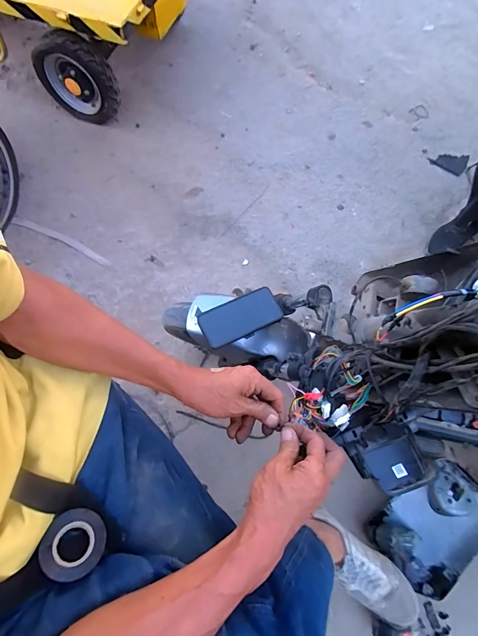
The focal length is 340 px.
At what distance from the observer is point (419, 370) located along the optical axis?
389 mm

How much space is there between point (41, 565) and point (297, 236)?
3.631 ft

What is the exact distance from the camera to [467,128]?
53.47 inches

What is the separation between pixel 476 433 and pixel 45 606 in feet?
2.607

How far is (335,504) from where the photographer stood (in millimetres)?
904

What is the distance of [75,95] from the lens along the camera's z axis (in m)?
1.252

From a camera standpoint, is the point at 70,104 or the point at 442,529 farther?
the point at 70,104

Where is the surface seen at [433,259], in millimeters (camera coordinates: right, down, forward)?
(258, -77, 448)

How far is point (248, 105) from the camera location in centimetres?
141.9

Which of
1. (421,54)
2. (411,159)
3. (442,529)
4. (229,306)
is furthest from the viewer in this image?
(421,54)

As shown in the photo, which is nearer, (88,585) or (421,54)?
(88,585)

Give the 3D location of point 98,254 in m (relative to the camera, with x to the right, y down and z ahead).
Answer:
(-0.479, -0.215, 1.154)

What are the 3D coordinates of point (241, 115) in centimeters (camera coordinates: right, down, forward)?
(1.0, -83.8, 139.7)

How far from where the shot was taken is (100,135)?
1.331 meters

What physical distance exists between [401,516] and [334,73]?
5.710ft

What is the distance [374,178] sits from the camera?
1302mm

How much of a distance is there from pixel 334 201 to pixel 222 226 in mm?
436

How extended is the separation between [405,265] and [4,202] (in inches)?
50.50

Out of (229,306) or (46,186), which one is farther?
(46,186)

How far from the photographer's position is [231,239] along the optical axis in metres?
1.207

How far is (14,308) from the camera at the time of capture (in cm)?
35.0

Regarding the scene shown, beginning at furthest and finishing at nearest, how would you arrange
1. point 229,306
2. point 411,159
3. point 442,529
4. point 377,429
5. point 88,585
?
point 411,159 > point 442,529 > point 229,306 > point 377,429 > point 88,585

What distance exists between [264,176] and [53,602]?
51.63 inches
